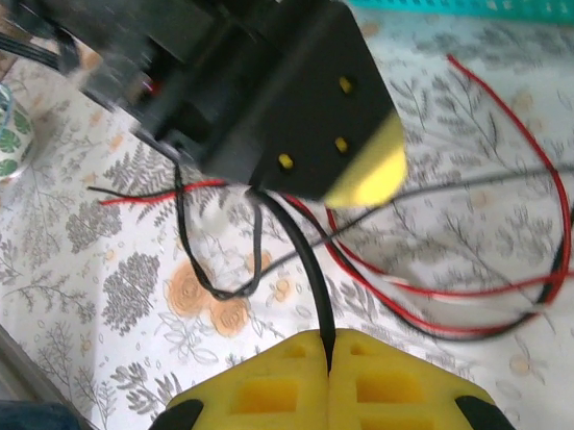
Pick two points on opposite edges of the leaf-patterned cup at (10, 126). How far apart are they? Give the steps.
Physical size ≈ 8.9 cm
Edge pixels: (10, 92), (10, 177)
Size in pixels = 177 - 92 = 85 px
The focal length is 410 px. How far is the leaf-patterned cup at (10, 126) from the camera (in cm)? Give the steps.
Distance = focal length * physical size / size in pixels = 410 * 8.9 / 85 = 42.9 cm
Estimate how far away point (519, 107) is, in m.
0.245
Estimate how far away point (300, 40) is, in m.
0.109
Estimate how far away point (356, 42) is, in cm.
10.9
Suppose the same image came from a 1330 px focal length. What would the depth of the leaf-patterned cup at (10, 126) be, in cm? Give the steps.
Distance = focal length * physical size / size in pixels = 1330 * 8.9 / 85 = 139.3 cm
